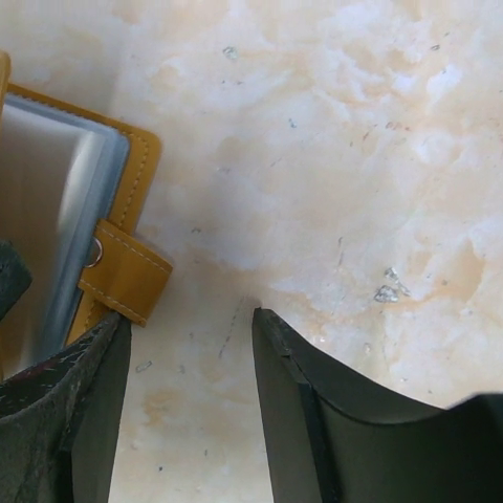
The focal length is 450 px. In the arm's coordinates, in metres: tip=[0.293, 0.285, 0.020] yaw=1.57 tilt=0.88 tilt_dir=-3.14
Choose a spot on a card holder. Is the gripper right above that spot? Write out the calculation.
Card holder: pixel (18, 168)
Going straight down, the gripper lands at: (194, 315)
Error right in the picture ~ -0.052 m
Error up in the picture ~ 0.046 m
Picture right, in the arm's axes = (cos(yaw), sin(yaw)) = (cos(1.57), sin(1.57)) = (0.001, 1.000)
Picture up, in the arm's axes = (-sin(yaw), cos(yaw)) = (-1.000, 0.001)
Move = error right * picture right + error up * picture up = -0.052 * (0.001, 1.000) + 0.046 * (-1.000, 0.001) = (-0.046, -0.052) m
New position = tip + move = (0.293, 0.285) + (-0.046, -0.052) = (0.247, 0.233) m
Distance to move = sqrt((-0.046)**2 + (-0.052)**2) = 0.069 m
Lined up (within 0.02 m)? 0.069 >= 0.02, so no
